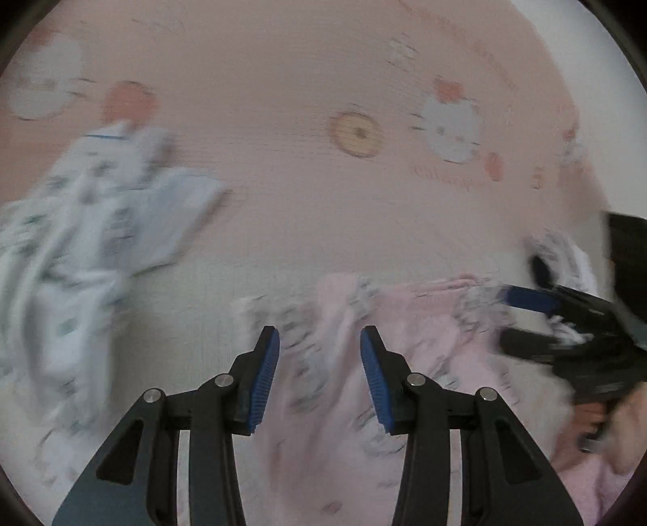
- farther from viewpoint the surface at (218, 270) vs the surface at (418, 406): The surface at (218, 270)
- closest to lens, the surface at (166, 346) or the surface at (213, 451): The surface at (213, 451)
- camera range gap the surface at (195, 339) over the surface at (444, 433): 9.5 centimetres
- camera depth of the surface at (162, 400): 6.1 centimetres
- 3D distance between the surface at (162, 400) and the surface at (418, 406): 8.2 centimetres
